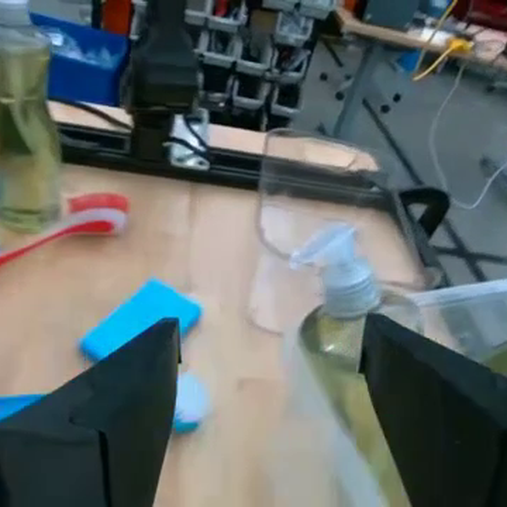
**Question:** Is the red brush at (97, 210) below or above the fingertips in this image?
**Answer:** Above

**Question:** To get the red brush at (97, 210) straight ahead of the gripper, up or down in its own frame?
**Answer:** down

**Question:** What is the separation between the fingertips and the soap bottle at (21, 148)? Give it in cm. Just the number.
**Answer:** 40.8

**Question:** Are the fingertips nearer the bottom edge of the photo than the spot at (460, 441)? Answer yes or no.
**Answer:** No

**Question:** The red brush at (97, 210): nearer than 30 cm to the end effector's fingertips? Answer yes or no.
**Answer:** No

